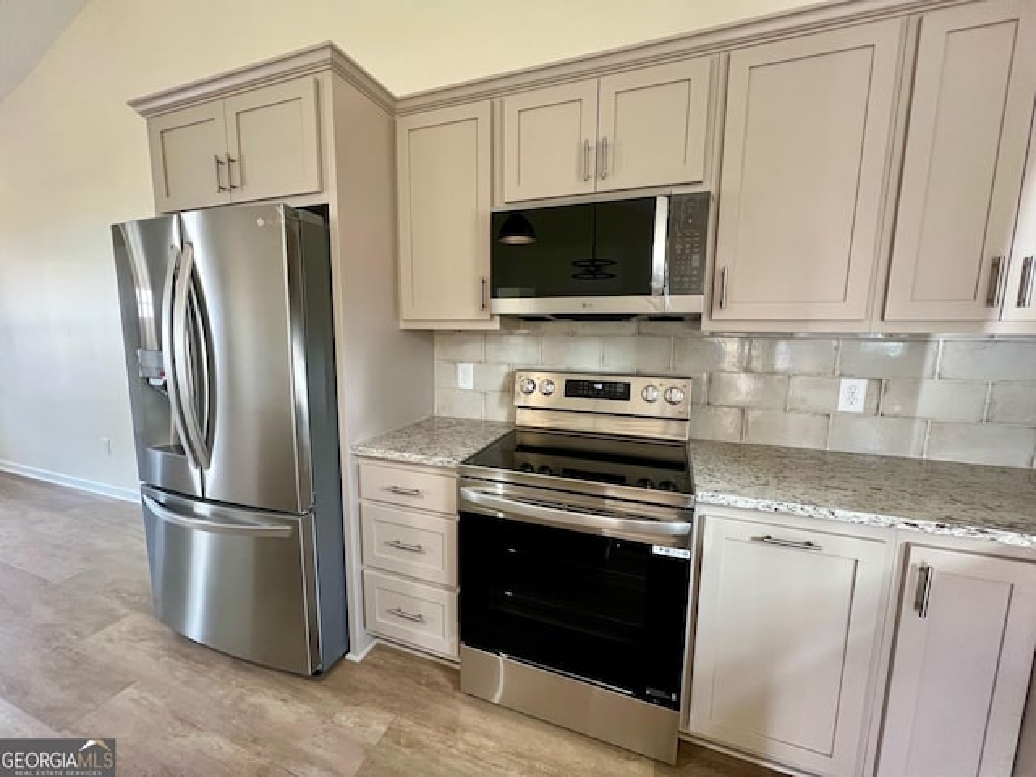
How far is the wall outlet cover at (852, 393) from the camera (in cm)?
166.7
